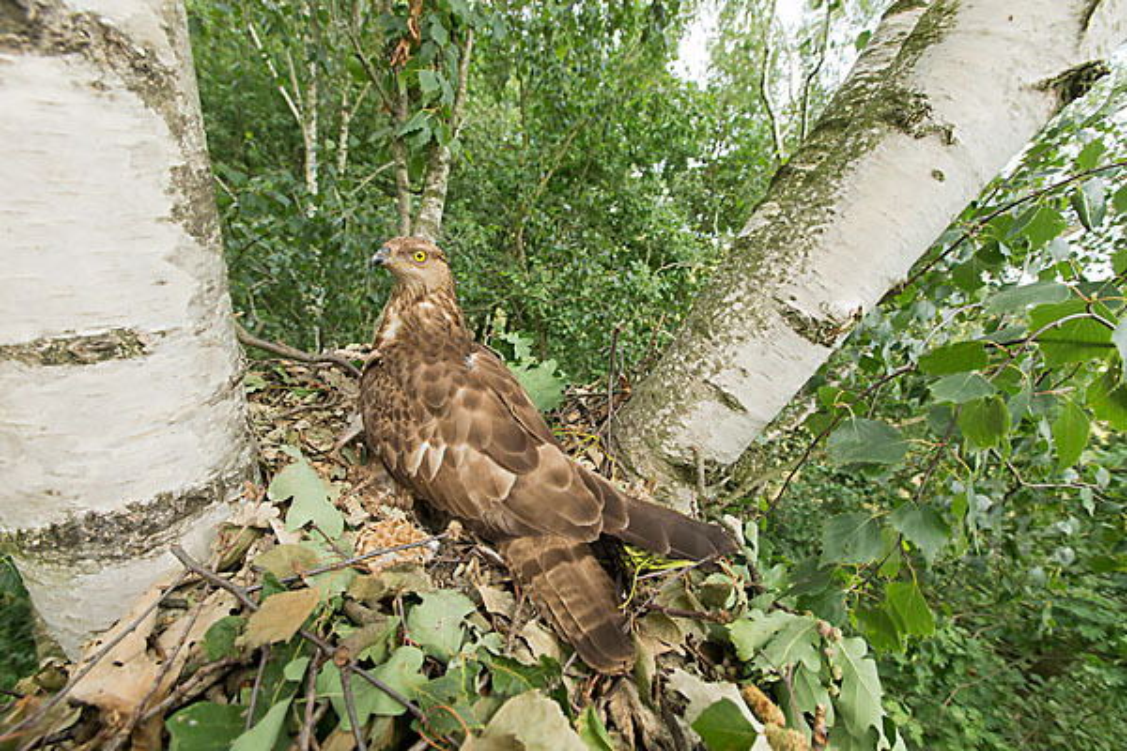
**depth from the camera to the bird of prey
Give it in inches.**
26.1 inches

